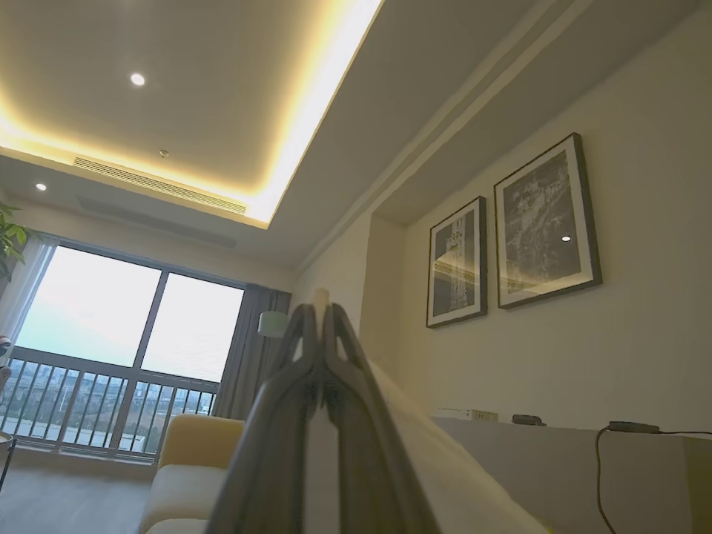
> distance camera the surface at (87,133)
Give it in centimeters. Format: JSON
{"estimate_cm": 259.2}
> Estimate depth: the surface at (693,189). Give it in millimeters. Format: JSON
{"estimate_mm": 1075}
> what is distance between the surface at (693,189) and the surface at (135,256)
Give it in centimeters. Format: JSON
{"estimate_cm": 393.3}
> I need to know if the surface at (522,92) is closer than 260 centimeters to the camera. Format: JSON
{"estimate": true}
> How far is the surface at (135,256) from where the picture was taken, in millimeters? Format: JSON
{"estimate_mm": 3431}
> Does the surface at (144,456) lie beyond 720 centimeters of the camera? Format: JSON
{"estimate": false}
